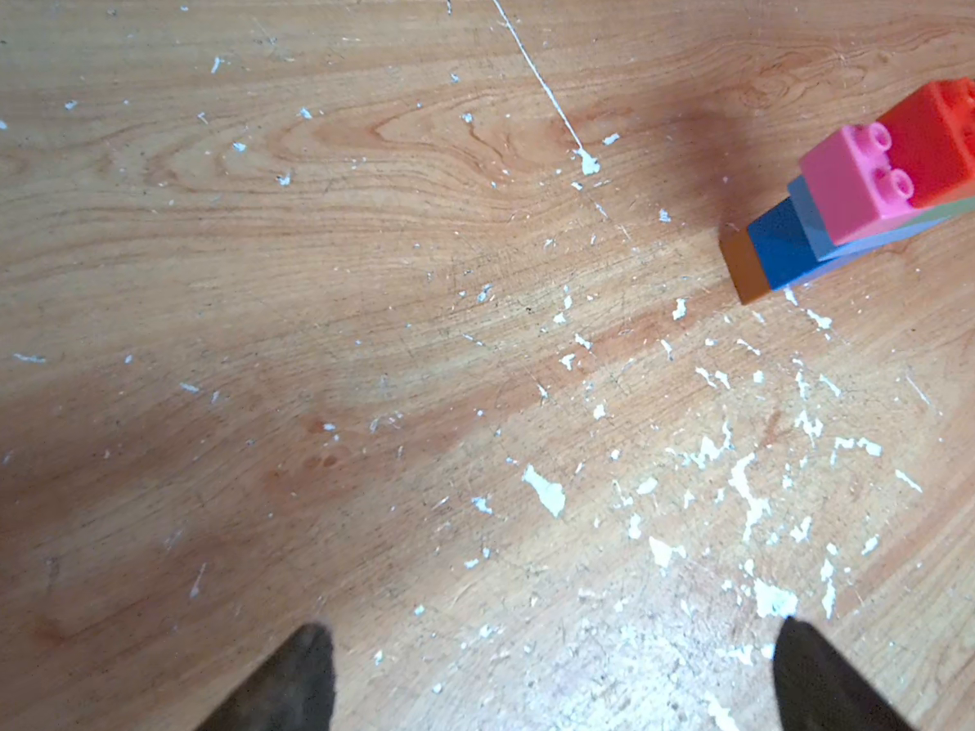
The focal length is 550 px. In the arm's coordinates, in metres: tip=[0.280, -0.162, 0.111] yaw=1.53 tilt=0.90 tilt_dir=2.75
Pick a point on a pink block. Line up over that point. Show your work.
Pink block: at (862, 195)
Where the gripper would land: (431, 605)
Offset right in the image ≈ 0.113 m
Offset up in the image ≈ 0.118 m
Image right, in the arm's axes = (cos(yaw), sin(yaw)) = (cos(1.53), sin(1.53)) = (0.041, 0.999)
Image up, in the arm's axes = (-sin(yaw), cos(yaw)) = (-0.999, 0.041)
Move = offset right · image right + offset up · image up = 0.113 · (0.041, 0.999) + 0.118 · (-0.999, 0.041) = (-0.113, 0.118) m
Target = tip + move = (0.280, -0.162) + (-0.113, 0.118) = (0.167, -0.044) m
Distance to move = √((-0.113)² + 0.118²) = 0.163 m
Lined up before the move (within 0.02 m)? 0.163 ≥ 0.02, so no
